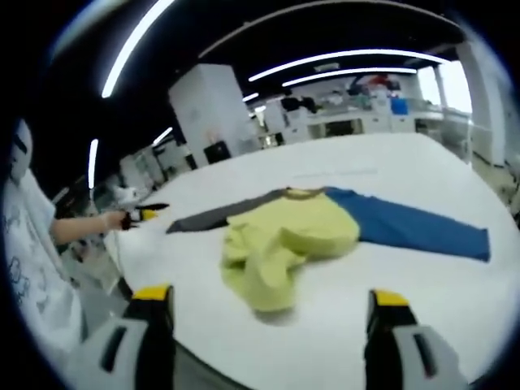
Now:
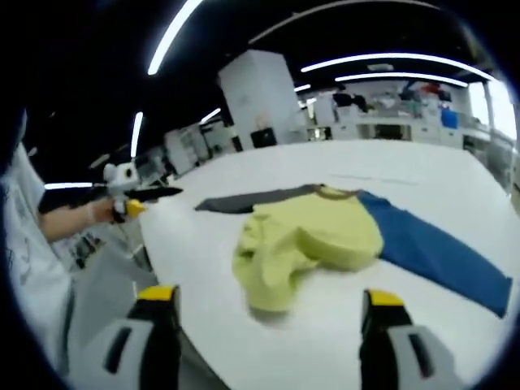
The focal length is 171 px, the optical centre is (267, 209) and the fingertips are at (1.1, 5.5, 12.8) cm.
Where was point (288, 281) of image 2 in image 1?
[287, 279]
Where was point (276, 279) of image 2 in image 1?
[276, 280]
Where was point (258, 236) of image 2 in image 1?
[242, 245]
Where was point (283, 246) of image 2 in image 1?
[273, 248]
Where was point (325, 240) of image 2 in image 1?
[308, 236]
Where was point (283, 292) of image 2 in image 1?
[285, 290]
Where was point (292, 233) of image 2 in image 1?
[278, 234]
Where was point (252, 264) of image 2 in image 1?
[246, 271]
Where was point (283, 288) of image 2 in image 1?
[284, 286]
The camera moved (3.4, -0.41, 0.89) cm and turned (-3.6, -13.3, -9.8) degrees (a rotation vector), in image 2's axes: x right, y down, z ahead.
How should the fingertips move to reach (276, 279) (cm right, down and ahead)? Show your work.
Same point in image 1: (276, 280)
Lens distortion: small
Corrected for the turn = (276, 280) rotated by (3.6, 13.3, 9.8) degrees = (304, 274)
Disparity in x = 304 - 276 = 28 px
Pixels from centre = 304 - 267 = 37 px
Depth = (focal length * move right - pixels from centre * move ahead) / disparity = (171 * 3.4 - 37 * 0.89) / 28 = (581.4 - 32.93) / 28 = 548.47 / 28 = 19.6 cm
Right of the camera: about 1.1 cm
Down from the camera: about 8.5 cm
From the fingertips = (right, down, depth) - fingertips = (1.1, 8.5, 19.6) - (1.1, 5.5, 12.8) = (0.0, 3.0, 6.8) cm
Would the fingertips close on that exact spot? no
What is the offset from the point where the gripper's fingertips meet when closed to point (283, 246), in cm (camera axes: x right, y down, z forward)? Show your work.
Same point in image 1: (273, 248)
Lens distortion: small
Corrected for the turn = (273, 248) rotated by (3.6, 13.3, 9.8) degrees = (307, 242)
Disparity in x = 307 - 283 = 24 px
Pixels from centre = 307 - 267 = 40 px
Depth = (focal length * move right - pixels from centre * move ahead) / disparity = (171 * 3.4 - 40 * 0.89) / 24 = (581.4 - 35.6) / 24 = 545.8 / 24 = 22.7 cm
Right of the camera = (x - centre x) * depth / focal length = (283 - 267) * 22.7 / 171 = 2.1 cm
Down from the camera = (y - centre y) * depth / focal length = (246 - 209) * 22.7 / 171 = 4.9 cm
From the fingertips = (right, down, depth) - fingertips = (2.1, 4.9, 22.7) - (1.1, 5.5, 12.8) = (1.0, -0.6, 9.9) cm
Would the fingertips close on that exact spot? no
